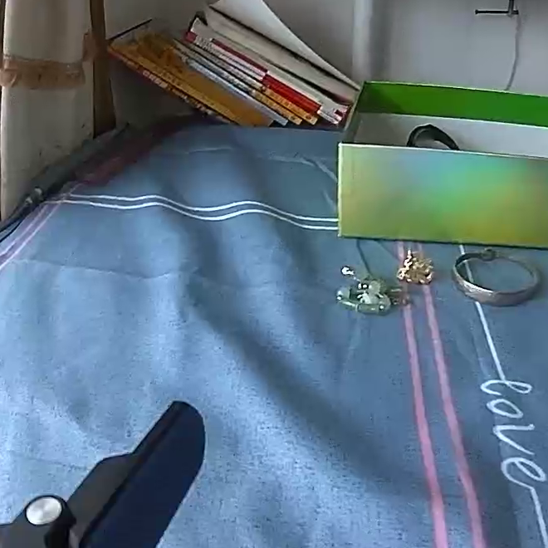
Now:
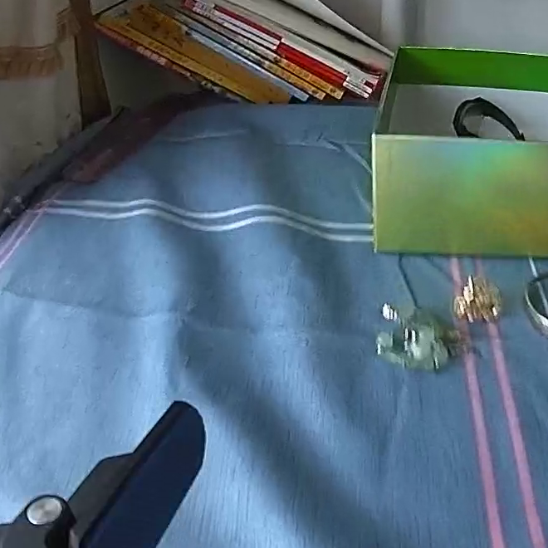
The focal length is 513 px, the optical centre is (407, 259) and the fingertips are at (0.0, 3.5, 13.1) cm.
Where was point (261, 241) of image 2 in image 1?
[249, 226]
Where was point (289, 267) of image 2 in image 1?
[272, 244]
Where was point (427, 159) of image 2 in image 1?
[383, 163]
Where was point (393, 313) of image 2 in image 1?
[350, 271]
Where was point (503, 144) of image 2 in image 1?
[444, 153]
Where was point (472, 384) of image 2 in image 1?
[408, 324]
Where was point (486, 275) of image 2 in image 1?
[424, 252]
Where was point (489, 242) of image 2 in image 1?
[429, 230]
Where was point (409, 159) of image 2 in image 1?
[369, 163]
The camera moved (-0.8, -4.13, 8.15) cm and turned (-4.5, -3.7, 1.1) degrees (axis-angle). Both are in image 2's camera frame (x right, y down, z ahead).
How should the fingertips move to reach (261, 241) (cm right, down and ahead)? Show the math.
Same point in image 1: (249, 226)
Lens distortion: small
With the camera's turn undone = (249, 226) rotated by (4.5, 3.7, -1.1) degrees = (283, 189)
Shift in y = 189 - 241 = -52 px
Pixels from centre = 189 - 259 = -70 px
Depth = (focal length * move down - pixels from centre * move ahead) / shift = (513 * (-4.13) - (-70) * 8.15) / (-52) = (-2118.69 - (-570.5)) / (-52) = -1548.19 / (-52) = 29.8 cm
Right of the camera ≈ -8.7 cm
Down from the camera ≈ -1.1 cm
Offset = (right, down, depth) - fingertips = (-8.7, -1.1, 29.8) - (0.0, 3.5, 13.1) = (-8.7, -4.6, 16.7) cm
If I closed now, would that point be between the fingertips? no
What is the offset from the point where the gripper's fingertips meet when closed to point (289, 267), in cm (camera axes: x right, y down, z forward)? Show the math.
Same point in image 1: (272, 244)
Lens distortion: small
With the camera's turn undone = (272, 244) rotated by (4.5, 3.7, -1.1) degrees = (306, 206)
Shift in y = 206 - 267 = -61 px
Pixels from centre = 206 - 259 = -53 px
Depth = (focal length * move down - pixels from centre * move ahead) / shift = (513 * (-4.13) - (-53) * 8.15) / (-61) = (-2118.69 - (-431.95)) / (-61) = -1686.74 / (-61) = 27.7 cm
Right of the camera = (x - centre x) * depth / focal length = (289 - 407) * 27.7 / 513 = -6.4 cm
Down from the camera = (y - centre y) * depth / focal length = (267 - 259) * 27.7 / 513 = 0.4 cm
Offset = (right, down, depth) - fingertips = (-6.4, 0.4, 27.7) - (0.0, 3.5, 13.1) = (-6.4, -3.1, 14.6) cm
If I closed now, would that point be between the fingertips? no
